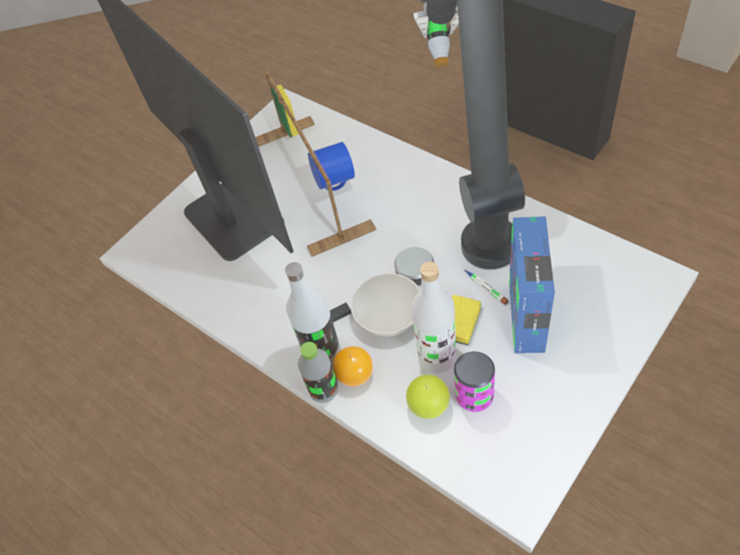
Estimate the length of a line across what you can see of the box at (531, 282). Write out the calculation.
Real size ≈ 26.7 cm
Edge pixels: (531, 216), (531, 352)
Apparent size = 352 − 216 = 136 px
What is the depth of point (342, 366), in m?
1.392
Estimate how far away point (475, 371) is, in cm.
130.6
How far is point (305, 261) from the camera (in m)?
1.632
